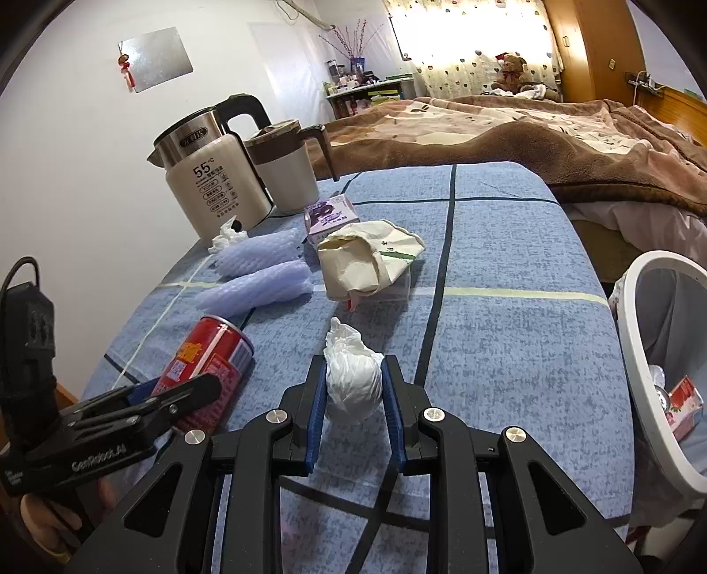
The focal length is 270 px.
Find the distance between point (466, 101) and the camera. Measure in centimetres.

Around 118.9 centimetres.

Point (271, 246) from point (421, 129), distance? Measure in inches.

Around 31.8 inches.

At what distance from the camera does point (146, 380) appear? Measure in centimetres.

Around 21.6 centimetres.

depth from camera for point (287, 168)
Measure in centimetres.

Around 34.3 centimetres.

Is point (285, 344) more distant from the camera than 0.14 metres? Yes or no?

Yes.

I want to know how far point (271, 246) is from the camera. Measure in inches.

Around 10.4 inches.

